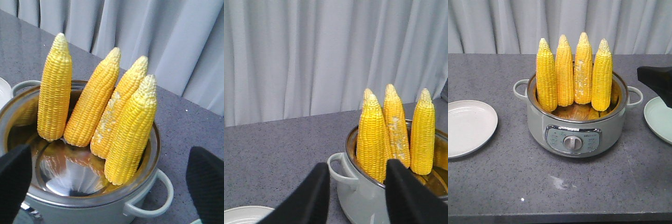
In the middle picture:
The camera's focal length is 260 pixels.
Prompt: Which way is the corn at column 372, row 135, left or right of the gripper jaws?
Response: right

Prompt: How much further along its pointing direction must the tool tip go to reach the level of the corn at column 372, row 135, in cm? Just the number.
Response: 28.0

